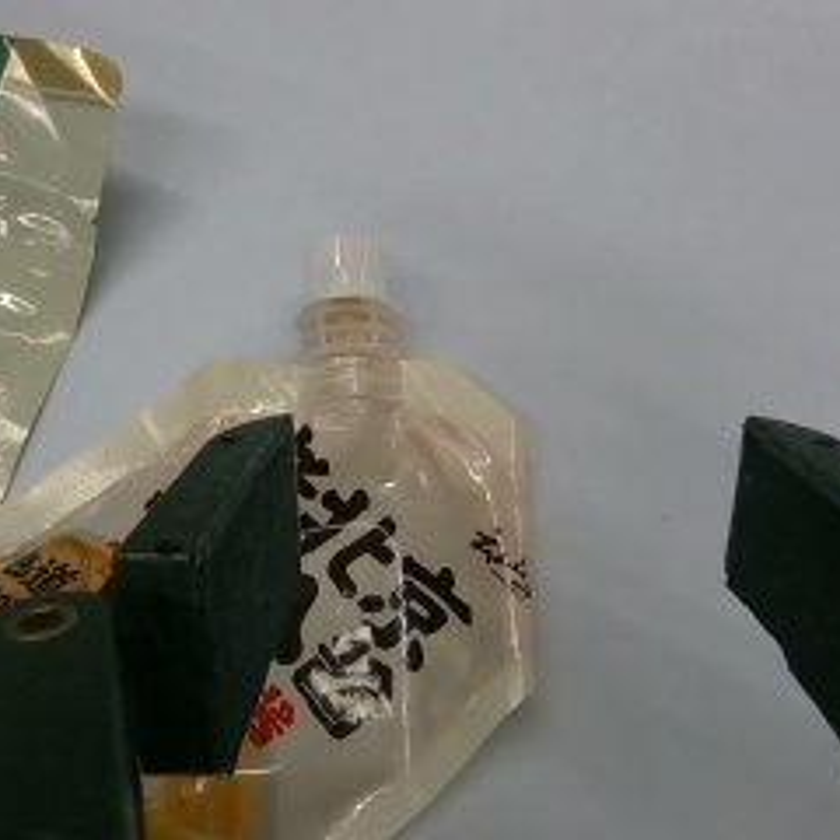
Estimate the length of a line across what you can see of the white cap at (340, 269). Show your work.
True size ≈ 1.7 cm
Opposite edges: (309, 269), (379, 269)
Apparent size = 379 - 309 = 70 px
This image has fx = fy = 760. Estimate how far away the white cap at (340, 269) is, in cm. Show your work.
Distance from the camera = focal length * true size / apparent size = 760 * 1.7 / 70 = 18.5 cm
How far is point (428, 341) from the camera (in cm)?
17.6
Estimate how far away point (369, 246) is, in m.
0.189
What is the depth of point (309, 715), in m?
0.132
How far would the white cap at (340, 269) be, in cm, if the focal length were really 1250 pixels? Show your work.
Distance from the camera = focal length * true size / apparent size = 1250 * 1.7 / 70 = 30.4 cm
